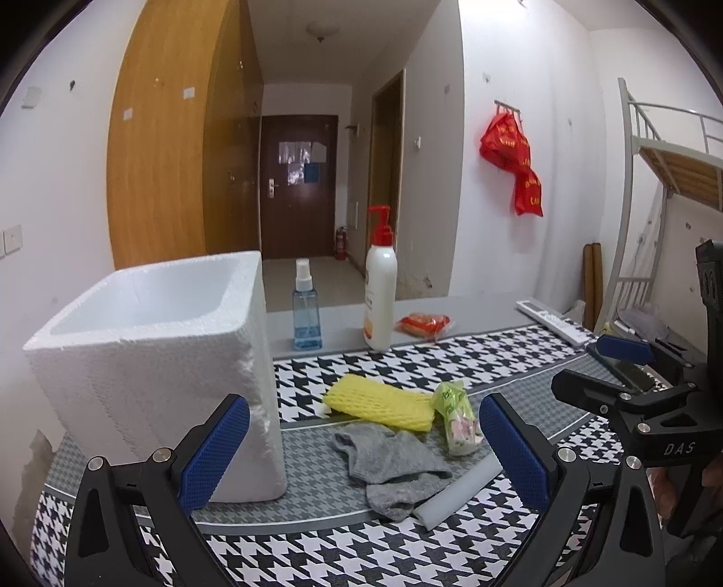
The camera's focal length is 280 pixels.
Operator: Range to the foam box seen at (x=154, y=361)? Reply in plain English.
Robot: Along the camera's viewing axis, the foam box seen at (x=154, y=361) is 10.8 centimeters out.
Operator: Any idea how far the foam box seen at (x=154, y=361) is from the spot at pixel (x=550, y=137)? Reply in plain English.
Robot: The direct distance between the foam box seen at (x=154, y=361) and the spot at pixel (x=550, y=137) works out to 207.7 centimeters.
Operator: From where this photo was taken, how far away is the spot at pixel (x=375, y=318)? Reply in plain English.
Robot: The camera is separated from the spot at pixel (x=375, y=318) by 37.7 centimeters.
Operator: Report the depth value at the spot at pixel (x=241, y=274). Reply in plain English.
Robot: The picture puts the spot at pixel (x=241, y=274) at a depth of 19.1 centimeters.
Operator: Depth to the spot at pixel (x=550, y=137), please. Reply in plain English.
Robot: From the viewpoint of this photo, the spot at pixel (x=550, y=137) is 122.0 centimeters away.
Operator: In three-dimensional space, how far apart are the spot at pixel (x=241, y=517) and the spot at pixel (x=375, y=318)? Reply in plain English.
Robot: Measured point to point, the spot at pixel (x=241, y=517) and the spot at pixel (x=375, y=318) are 29.0 centimeters apart.
Operator: So how far away from us is the spot at pixel (x=155, y=169) in this picture? Reply in plain English.
Robot: Looking through the camera, the spot at pixel (x=155, y=169) is about 91.4 centimeters away.
